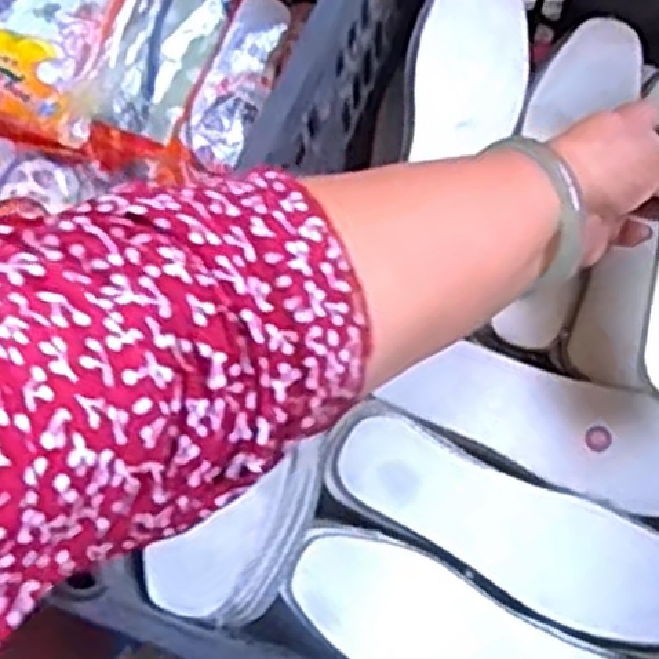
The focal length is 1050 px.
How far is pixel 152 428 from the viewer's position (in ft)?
0.923

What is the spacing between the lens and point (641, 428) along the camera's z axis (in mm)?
616

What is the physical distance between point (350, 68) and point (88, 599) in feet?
1.152

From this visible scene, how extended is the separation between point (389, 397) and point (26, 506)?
388mm

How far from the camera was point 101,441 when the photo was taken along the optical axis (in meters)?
0.264

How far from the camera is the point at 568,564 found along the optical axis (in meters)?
0.591

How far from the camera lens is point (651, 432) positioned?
2.016 ft

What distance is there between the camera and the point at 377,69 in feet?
2.333

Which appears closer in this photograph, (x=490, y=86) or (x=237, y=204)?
(x=237, y=204)

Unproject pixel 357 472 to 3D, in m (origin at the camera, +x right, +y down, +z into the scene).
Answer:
(0.017, 0.082, 0.607)

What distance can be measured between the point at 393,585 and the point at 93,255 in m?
0.350

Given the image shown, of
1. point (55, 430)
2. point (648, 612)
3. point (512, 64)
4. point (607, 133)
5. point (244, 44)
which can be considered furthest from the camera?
point (244, 44)

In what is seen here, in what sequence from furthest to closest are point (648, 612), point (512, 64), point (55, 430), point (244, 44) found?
point (244, 44), point (512, 64), point (648, 612), point (55, 430)

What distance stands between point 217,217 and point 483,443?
316mm

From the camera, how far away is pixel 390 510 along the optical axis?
0.604 meters

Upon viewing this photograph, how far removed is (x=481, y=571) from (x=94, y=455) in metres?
0.377

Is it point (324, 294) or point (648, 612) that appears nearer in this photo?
point (324, 294)

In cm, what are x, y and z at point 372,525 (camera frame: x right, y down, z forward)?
(2.5, 11.2, 60.3)

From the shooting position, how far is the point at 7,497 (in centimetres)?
23.7

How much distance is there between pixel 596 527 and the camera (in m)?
0.598

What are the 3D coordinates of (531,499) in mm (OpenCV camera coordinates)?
(118, 99, 607)

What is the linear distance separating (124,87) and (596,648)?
541 mm

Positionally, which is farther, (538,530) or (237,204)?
(538,530)
